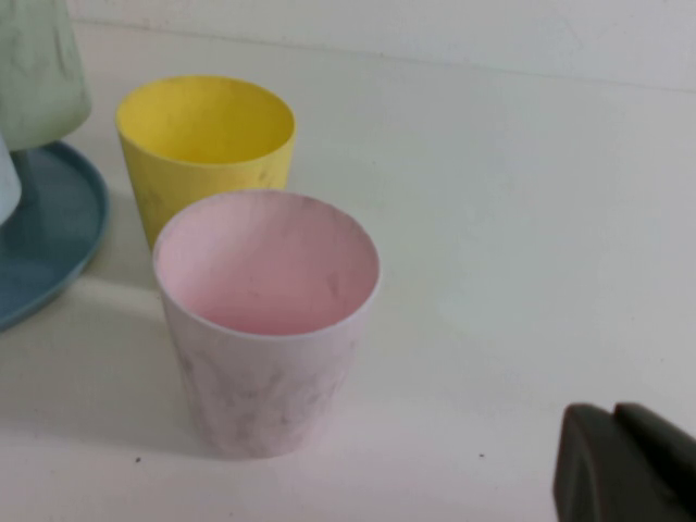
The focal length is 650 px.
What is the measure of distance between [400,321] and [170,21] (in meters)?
0.345

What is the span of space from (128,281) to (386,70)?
0.982 feet

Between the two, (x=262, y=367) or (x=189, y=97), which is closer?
(x=262, y=367)

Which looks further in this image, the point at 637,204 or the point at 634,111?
the point at 634,111

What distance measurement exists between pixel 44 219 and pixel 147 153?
109 mm

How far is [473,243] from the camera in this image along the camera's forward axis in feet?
1.215

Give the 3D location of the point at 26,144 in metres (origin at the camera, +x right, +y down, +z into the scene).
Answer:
(-0.137, -0.055, 0.290)

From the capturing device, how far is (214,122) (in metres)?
0.312

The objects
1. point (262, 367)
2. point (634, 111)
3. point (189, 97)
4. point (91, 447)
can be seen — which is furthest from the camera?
point (634, 111)

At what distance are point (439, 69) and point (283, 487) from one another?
39.2 cm

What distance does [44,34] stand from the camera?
27.6 cm

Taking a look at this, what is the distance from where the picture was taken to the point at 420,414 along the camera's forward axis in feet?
0.909

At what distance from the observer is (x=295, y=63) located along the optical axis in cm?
50.9

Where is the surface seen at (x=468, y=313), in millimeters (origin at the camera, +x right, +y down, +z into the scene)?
(65, 23, 327)

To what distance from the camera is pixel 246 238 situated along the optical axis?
0.813 ft

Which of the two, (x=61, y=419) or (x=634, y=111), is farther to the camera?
(x=634, y=111)

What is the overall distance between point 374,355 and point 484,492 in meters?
0.076

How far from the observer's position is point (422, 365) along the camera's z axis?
29.8cm

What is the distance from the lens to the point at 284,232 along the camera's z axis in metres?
0.248

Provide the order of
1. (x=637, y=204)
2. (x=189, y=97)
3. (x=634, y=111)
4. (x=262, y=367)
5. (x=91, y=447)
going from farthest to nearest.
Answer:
(x=634, y=111) → (x=637, y=204) → (x=189, y=97) → (x=91, y=447) → (x=262, y=367)

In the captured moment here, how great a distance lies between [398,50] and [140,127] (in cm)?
31.0

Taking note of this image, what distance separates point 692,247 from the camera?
39.3cm

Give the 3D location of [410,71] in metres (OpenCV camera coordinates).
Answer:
(0.057, -0.158, 0.524)
